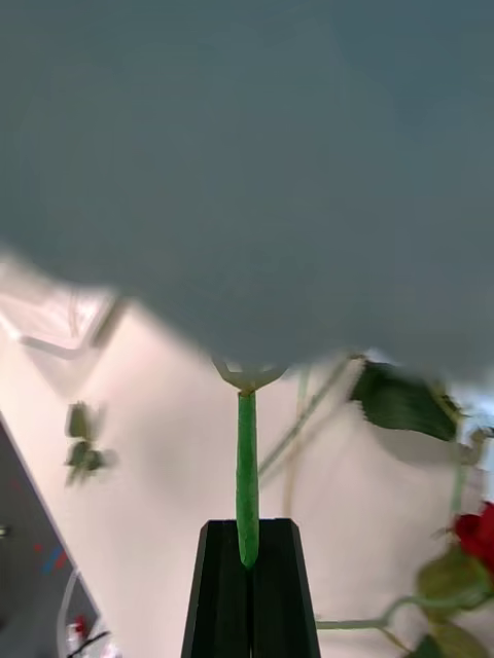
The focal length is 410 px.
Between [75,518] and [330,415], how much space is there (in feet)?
1.330

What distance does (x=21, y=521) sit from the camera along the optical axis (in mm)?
1941

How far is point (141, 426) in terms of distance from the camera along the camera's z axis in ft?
1.790

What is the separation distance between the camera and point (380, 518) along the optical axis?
1.098ft

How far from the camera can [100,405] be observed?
2.023ft

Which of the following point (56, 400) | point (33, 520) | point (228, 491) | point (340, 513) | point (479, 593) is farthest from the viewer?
point (33, 520)

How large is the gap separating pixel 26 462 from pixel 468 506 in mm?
673

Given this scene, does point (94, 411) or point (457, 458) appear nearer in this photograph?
point (457, 458)

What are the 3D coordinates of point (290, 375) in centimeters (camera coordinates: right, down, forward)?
(5.2, 4.9, 43.5)

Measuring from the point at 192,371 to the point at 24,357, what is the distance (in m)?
0.493

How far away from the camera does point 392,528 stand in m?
0.327

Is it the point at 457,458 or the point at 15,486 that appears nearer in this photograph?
the point at 457,458

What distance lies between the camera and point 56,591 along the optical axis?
163.7cm

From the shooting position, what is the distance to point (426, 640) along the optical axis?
10.47 inches

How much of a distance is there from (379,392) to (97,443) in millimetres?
425

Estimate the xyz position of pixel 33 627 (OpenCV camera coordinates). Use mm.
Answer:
(-852, 1219, 1638)

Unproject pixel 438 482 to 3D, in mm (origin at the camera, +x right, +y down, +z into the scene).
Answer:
(157, 121, 319)

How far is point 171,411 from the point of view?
1.710ft

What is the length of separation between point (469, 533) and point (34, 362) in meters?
0.775

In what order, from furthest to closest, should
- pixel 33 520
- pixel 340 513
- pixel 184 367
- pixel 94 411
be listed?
1. pixel 33 520
2. pixel 94 411
3. pixel 184 367
4. pixel 340 513

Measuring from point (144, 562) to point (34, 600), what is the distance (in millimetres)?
1695

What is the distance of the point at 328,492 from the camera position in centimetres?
36.7

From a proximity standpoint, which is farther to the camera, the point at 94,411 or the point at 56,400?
the point at 56,400
